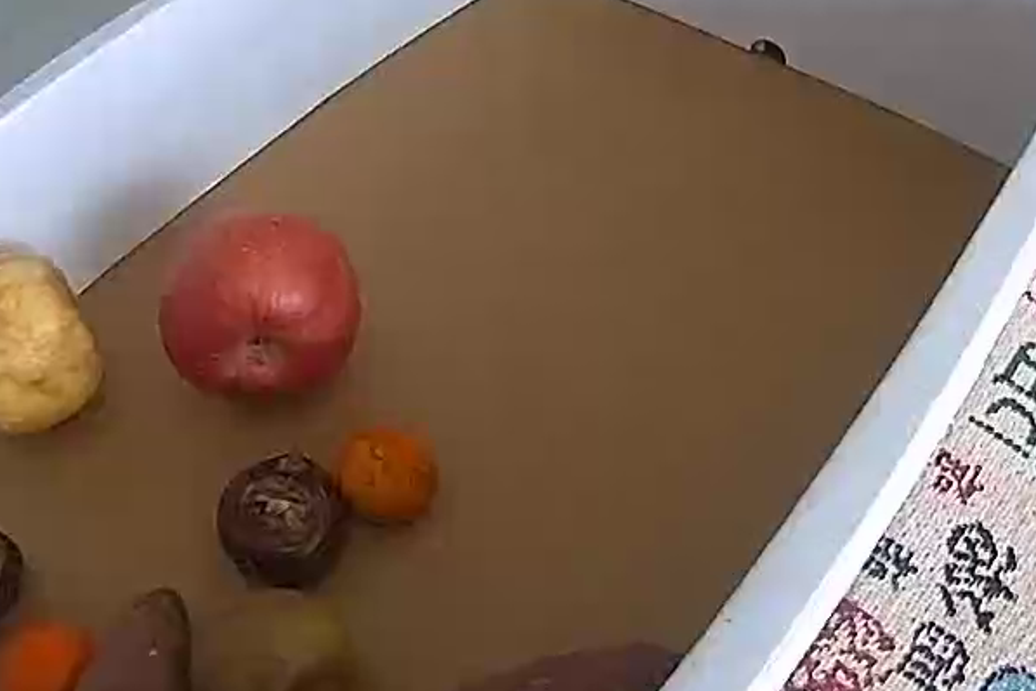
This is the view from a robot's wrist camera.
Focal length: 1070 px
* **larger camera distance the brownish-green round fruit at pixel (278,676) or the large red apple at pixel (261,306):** the large red apple
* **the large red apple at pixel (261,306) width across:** 2.7 in
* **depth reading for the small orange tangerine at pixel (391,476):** 12.9 in
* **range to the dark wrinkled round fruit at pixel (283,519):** 12.6 in
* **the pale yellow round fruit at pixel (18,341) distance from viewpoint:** 12.9 in
